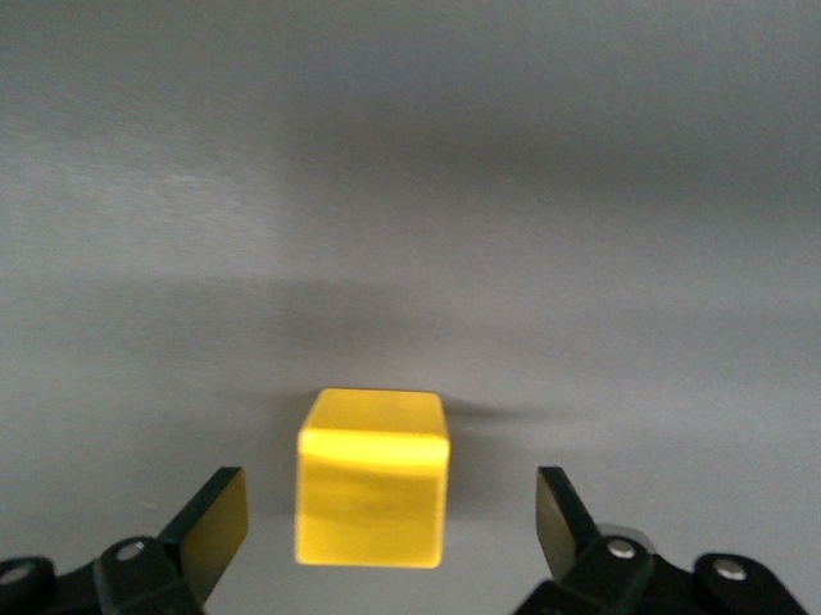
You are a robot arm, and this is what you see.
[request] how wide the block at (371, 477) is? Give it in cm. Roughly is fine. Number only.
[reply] 5
